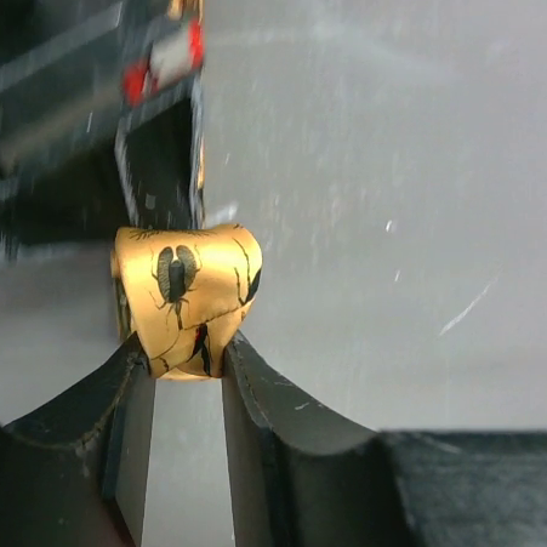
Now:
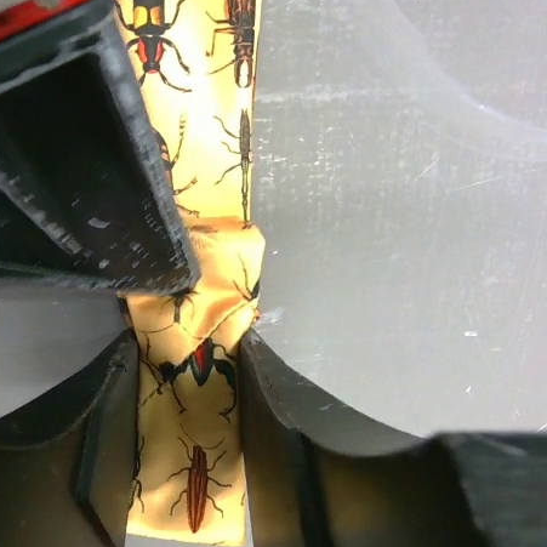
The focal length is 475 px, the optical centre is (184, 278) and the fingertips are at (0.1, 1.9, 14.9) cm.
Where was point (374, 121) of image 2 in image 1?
[293, 58]
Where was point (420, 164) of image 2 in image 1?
[331, 87]
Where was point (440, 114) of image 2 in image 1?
[341, 49]
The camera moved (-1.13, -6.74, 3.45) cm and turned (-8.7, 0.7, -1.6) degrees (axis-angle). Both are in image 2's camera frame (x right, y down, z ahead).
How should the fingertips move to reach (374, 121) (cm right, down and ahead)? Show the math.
In image 1: (293, 58)
Lens distortion: small
Corrected for the turn = (293, 58) rotated by (8.7, -0.7, 1.6) degrees = (304, -33)
Shift in y = -33 − 121 = -154 px
Pixels from centre = -33 − 278 = -311 px
Depth = (focal length × move down − pixels from centre × move ahead) ÷ shift = (475 × (-6.74) − (-311) × 3.45) ÷ (-154) = (-3201.5 − (-1072.95)) ÷ (-154) = -2128.55 ÷ (-154) = 13.8 cm
Right of the camera = (x − centre x) × depth ÷ focal length = (374 − 184) × 13.8 ÷ 475 = 5.5 cm
Down from the camera = (y − centre y) × depth ÷ focal length = (121 − 278) × 13.8 ÷ 475 = -4.6 cm
From the fingertips = (right, down, depth) − fingertips = (5.5, -4.6, 13.8) − (0.1, 1.9, 14.9) = (5.4, -6.5, -1.1) cm
Between the fingers? no
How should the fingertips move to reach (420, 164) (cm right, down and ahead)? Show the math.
In image 1: (331, 87)
Lens distortion: small
Corrected for the turn = (331, 87) rotated by (8.7, -0.7, 1.6) degrees = (342, 3)
Shift in y = 3 − 164 = -161 px
Pixels from centre = 3 − 278 = -275 px
Depth = (focal length × move down − pixels from centre × move ahead) ÷ shift = (475 × (-6.74) − (-275) × 3.45) ÷ (-161) = (-3201.5 − (-948.75)) ÷ (-161) = -2252.75 ÷ (-161) = 14.0 cm
Right of the camera = (x − centre x) × depth ÷ focal length = (420 − 184) × 14.0 ÷ 475 = 7.0 cm
Down from the camera = (y − centre y) × depth ÷ focal length = (164 − 278) × 14.0 ÷ 475 = -3.4 cm
From the fingertips = (right, down, depth) − fingertips = (7.0, -3.4, 14.0) − (0.1, 1.9, 14.9) = (6.9, -5.3, -0.9) cm
Between the fingers? no
